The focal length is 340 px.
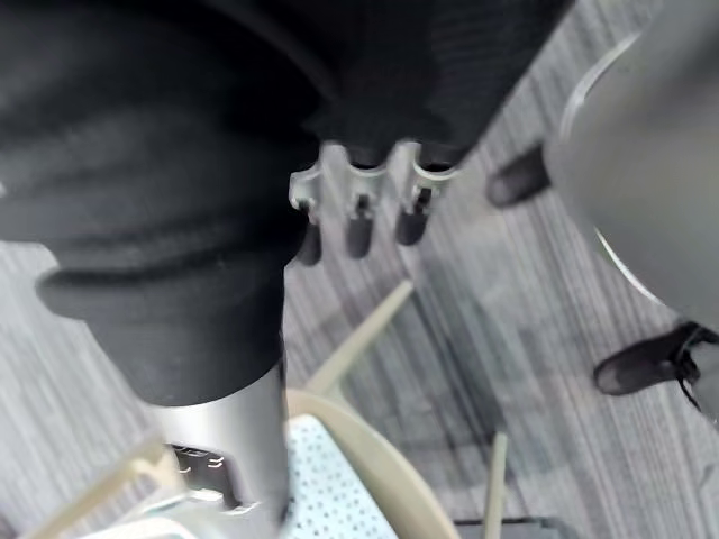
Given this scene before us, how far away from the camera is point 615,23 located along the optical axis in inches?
16.95

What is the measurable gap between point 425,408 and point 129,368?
2.209 ft

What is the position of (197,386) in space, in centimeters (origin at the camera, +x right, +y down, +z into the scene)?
(-2.9, 2.0, 6.6)

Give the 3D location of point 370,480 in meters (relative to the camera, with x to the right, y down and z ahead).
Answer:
(0.018, 0.174, 0.299)

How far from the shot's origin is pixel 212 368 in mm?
65

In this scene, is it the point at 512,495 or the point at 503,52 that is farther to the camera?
the point at 512,495

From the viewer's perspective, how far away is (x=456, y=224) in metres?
0.563

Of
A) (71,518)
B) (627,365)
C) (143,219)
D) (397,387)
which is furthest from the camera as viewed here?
(397,387)

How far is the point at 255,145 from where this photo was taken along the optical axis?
47 mm

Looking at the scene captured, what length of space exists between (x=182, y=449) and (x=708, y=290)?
0.256 metres

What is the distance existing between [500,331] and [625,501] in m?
0.347

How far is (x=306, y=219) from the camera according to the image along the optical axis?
0.228 feet

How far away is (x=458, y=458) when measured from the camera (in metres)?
0.661

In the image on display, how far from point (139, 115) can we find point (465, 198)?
0.566 metres

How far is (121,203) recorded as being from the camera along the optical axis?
0.042m

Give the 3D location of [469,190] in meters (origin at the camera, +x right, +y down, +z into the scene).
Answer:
(0.191, -0.148, 0.544)

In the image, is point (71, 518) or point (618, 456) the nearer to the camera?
point (71, 518)

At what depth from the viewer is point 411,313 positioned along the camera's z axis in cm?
63.2

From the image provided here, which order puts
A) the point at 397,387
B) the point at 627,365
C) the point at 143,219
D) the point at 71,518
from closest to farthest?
the point at 143,219, the point at 71,518, the point at 627,365, the point at 397,387

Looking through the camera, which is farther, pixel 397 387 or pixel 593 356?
pixel 397 387

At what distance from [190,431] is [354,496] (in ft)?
0.832

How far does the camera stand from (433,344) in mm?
629

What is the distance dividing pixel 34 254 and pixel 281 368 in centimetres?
154.8
